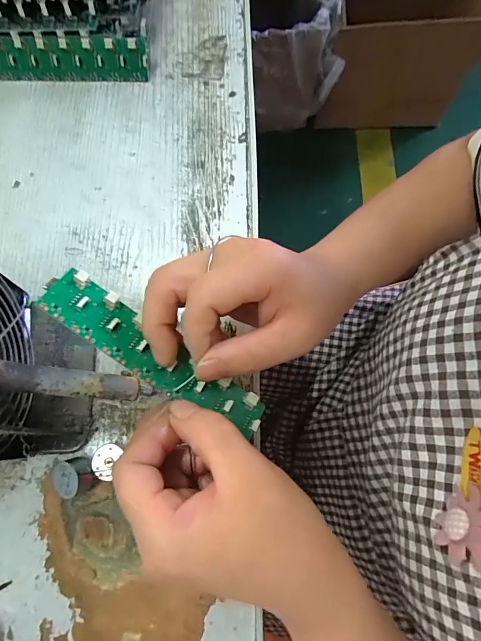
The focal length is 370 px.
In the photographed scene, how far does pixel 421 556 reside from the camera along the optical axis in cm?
20.2

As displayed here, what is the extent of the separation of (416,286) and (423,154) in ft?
3.778

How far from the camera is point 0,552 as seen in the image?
0.727 feet

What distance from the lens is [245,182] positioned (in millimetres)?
311

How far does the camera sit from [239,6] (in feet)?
1.211

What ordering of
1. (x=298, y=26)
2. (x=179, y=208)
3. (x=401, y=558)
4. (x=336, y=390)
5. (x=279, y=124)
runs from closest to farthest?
(x=401, y=558), (x=179, y=208), (x=336, y=390), (x=298, y=26), (x=279, y=124)

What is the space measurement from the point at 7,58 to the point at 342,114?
1017 mm

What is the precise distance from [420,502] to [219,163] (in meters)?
0.280

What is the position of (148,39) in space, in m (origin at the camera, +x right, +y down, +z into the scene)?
(-0.086, -0.257, 0.351)

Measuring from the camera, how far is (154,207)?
0.302 metres

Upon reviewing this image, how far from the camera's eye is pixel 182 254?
29.4 centimetres

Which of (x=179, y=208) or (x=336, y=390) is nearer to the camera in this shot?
(x=179, y=208)

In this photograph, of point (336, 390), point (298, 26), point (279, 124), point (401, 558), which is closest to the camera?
point (401, 558)

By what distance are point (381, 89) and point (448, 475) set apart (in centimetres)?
115.4

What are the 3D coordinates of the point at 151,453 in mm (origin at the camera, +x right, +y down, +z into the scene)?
(-43, 63, 169)

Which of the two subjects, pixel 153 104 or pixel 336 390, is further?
pixel 336 390

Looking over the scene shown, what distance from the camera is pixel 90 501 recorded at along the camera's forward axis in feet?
0.773

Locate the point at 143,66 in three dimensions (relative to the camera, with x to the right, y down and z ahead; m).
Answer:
(-0.087, -0.221, 0.333)

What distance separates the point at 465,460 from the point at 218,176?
0.852 ft

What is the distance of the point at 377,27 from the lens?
0.905 metres

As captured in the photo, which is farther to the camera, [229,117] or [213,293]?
[229,117]

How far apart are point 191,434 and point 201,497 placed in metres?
0.028

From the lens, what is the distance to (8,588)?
0.216 m
